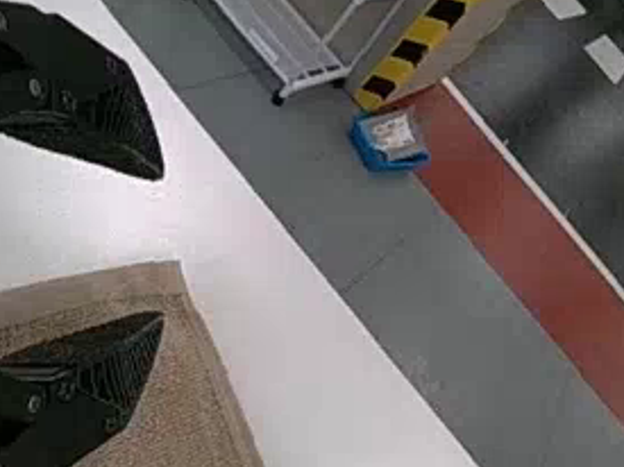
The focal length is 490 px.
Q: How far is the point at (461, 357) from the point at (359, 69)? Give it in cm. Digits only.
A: 116.1
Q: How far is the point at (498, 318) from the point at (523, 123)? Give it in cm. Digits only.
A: 174.8
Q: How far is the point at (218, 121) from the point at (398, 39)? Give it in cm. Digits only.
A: 76.1
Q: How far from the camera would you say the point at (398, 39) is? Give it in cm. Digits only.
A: 181.3
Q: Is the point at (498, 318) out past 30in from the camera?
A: yes
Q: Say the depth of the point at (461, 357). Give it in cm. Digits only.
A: 157.0
